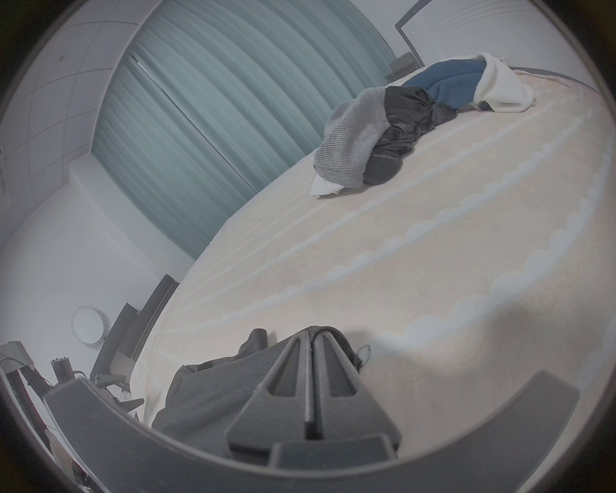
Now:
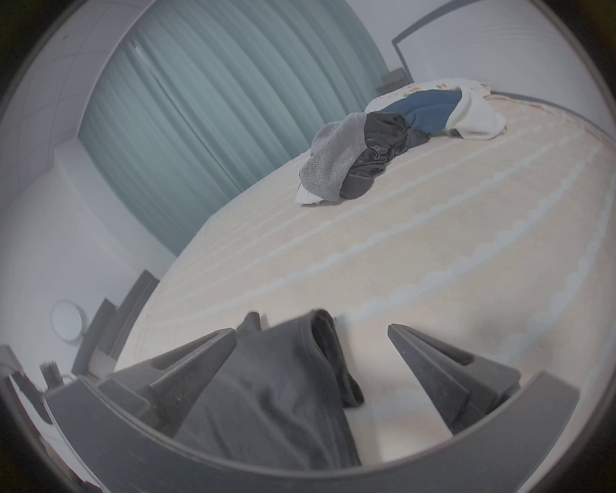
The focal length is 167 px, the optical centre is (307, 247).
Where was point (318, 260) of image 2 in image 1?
[341, 261]
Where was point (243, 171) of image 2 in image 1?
[256, 172]
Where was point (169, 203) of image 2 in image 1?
[187, 208]
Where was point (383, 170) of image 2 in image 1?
[412, 150]
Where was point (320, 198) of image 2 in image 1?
[339, 186]
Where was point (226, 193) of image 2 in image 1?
[243, 194]
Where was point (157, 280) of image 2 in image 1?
[177, 284]
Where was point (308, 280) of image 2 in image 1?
[330, 288]
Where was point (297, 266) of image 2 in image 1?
[315, 269]
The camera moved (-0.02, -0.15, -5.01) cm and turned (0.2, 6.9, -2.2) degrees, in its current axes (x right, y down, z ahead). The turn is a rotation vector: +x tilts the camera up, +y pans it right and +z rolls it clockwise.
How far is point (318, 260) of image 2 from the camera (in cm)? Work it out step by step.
Match in image 1: (341, 261)
Lens distortion: small
Corrected for the turn = (341, 261) rotated by (-0.2, -6.9, 2.2) degrees = (320, 262)
Shift in x = 320 - 318 = 2 px, too small to triangulate
Depth ~ 21.5 cm
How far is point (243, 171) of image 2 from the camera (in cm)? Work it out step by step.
Match in image 1: (256, 172)
Lens distortion: too large to triangulate
Depth ~ 142.4 cm
